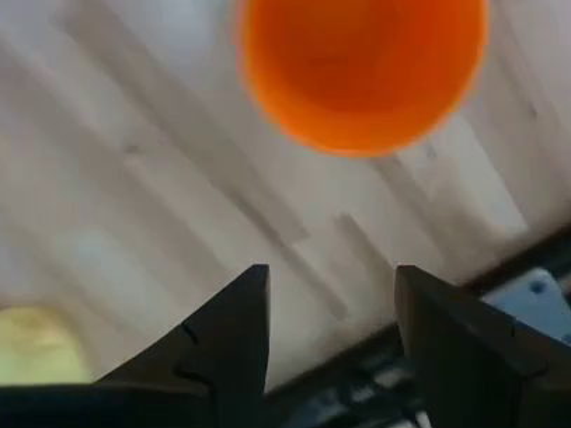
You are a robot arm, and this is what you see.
### What depth would a depth sensor at the camera report for point 183,163?
About 27.3 cm

### Give me the depth of point 546,28.
About 23.5 cm

### From this vantage point, how far off is point 117,121?
About 26.1 cm

### What distance is point 568,84 from the camera at?
About 24.8 cm

### Measure how far point 546,28 and point 334,166 are from each other.
About 13.5 cm

